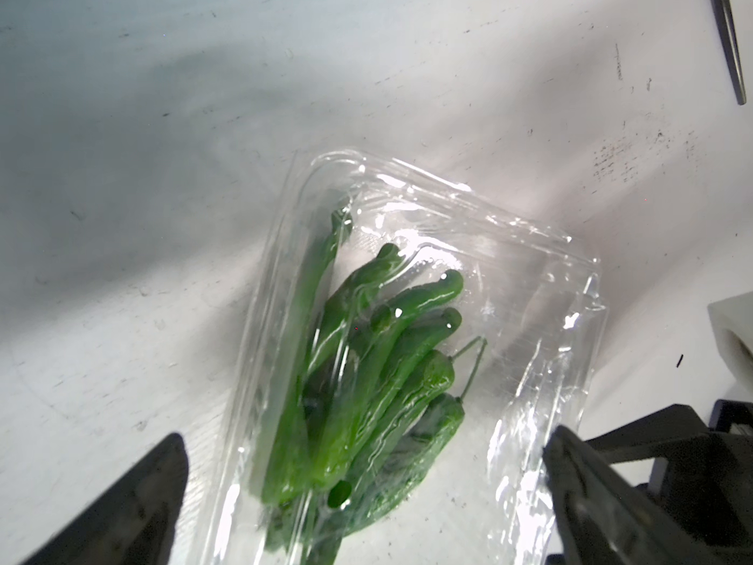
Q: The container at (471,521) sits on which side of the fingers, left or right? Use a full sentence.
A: Relative to my fingers, the container at (471,521) is on my right.
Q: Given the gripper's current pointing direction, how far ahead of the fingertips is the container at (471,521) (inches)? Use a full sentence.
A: Along where the gripper points, the separation between its tips and the container at (471,521) is 2.4 inches.
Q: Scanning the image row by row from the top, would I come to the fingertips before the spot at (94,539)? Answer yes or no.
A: Yes.
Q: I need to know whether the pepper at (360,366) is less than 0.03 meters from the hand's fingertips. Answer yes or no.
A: no
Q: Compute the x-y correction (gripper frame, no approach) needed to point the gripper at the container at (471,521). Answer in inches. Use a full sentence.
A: Aligning the claw with the container at (471,521) in the tool frame takes 2.6 inches to the right and 5.9 inches down.
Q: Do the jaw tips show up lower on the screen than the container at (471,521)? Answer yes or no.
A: No.
